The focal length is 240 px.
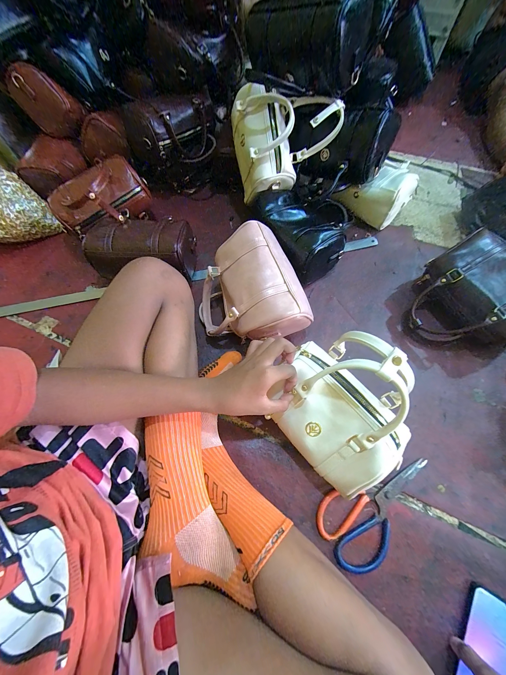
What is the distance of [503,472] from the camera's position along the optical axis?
434 millimetres

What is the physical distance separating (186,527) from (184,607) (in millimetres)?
76

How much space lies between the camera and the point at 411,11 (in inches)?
31.65

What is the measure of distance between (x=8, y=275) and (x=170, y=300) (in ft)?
2.069

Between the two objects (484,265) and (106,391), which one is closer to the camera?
(106,391)

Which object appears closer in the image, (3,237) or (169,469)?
(169,469)

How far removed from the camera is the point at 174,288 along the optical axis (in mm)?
419

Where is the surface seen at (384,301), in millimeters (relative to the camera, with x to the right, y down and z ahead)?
(323, -88, 601)

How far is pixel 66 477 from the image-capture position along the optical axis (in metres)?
0.298

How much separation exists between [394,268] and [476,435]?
41.2cm

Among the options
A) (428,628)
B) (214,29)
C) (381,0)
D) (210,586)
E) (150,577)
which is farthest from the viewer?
(214,29)

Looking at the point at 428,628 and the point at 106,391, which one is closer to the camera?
the point at 106,391

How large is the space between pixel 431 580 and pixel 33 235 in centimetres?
117.3

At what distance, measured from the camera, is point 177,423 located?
37.3 cm

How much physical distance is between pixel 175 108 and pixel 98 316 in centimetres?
65.8

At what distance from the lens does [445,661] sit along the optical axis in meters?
0.340

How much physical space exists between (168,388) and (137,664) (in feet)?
0.904

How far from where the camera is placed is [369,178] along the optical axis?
1.972 ft

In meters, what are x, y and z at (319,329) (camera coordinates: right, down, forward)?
(0.153, -0.019, 0.563)

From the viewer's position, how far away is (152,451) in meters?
0.361

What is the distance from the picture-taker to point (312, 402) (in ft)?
1.235

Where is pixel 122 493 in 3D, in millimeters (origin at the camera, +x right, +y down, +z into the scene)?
(-181, 216, 338)

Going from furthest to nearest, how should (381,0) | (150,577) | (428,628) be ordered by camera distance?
(381,0) > (428,628) > (150,577)
